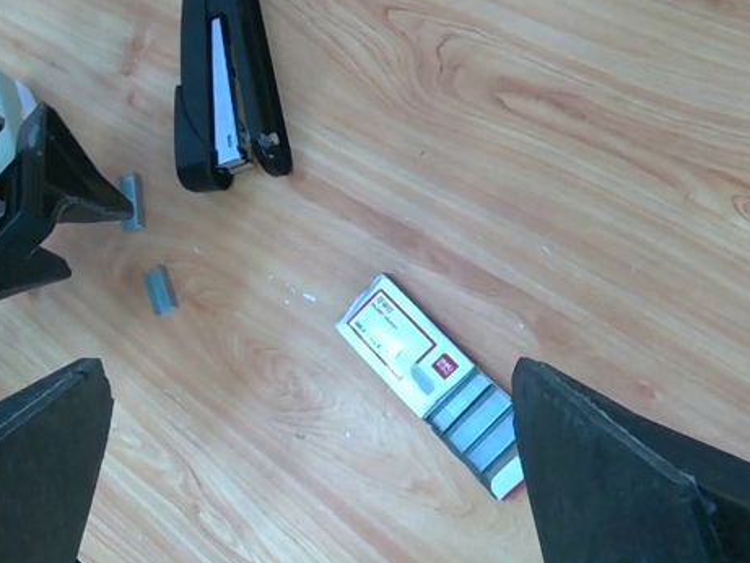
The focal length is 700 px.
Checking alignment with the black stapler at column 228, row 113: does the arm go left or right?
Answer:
Left
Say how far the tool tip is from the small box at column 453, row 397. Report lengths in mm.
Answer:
Roughly 217 mm
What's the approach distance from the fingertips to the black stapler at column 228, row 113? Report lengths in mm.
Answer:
Roughly 254 mm
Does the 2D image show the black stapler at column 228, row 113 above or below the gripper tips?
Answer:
Above
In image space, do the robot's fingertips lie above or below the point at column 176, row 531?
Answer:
Above
